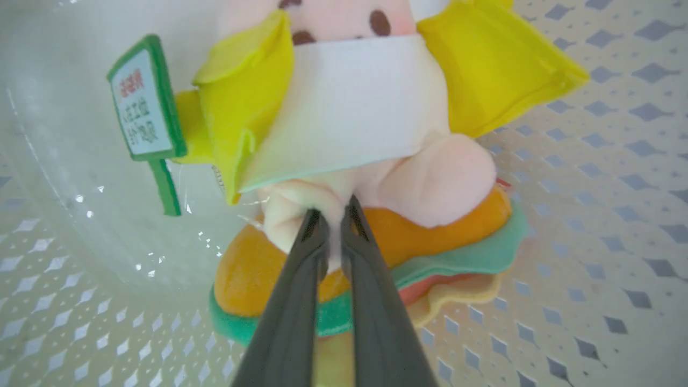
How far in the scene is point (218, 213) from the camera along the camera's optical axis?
0.535ft

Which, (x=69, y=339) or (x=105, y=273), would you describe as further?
(x=105, y=273)

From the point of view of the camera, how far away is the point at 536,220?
0.116m

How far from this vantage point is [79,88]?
133mm

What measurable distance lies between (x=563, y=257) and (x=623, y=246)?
0.021m

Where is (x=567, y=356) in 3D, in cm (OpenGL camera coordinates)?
(8.1, -6.0, -8.8)

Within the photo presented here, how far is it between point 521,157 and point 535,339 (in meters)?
0.077

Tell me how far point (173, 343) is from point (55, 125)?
136 millimetres

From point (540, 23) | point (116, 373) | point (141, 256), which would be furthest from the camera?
point (141, 256)

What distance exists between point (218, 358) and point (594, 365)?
159mm

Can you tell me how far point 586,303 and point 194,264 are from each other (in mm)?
203

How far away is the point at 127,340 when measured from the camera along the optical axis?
139 mm

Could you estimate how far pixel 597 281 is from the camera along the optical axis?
9.1 centimetres

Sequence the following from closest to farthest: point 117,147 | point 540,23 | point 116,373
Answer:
1. point 540,23
2. point 116,373
3. point 117,147

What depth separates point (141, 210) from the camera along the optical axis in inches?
6.26

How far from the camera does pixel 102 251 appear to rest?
16.0cm

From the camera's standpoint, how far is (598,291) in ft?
0.293

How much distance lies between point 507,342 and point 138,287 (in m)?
0.207

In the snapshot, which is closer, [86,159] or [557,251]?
[557,251]

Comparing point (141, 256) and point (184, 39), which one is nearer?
point (184, 39)

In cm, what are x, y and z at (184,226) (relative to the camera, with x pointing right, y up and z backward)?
(-9.8, -2.5, -16.4)

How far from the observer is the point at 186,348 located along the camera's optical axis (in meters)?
0.138

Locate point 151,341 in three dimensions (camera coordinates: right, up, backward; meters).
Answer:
(-0.103, -0.085, -0.140)
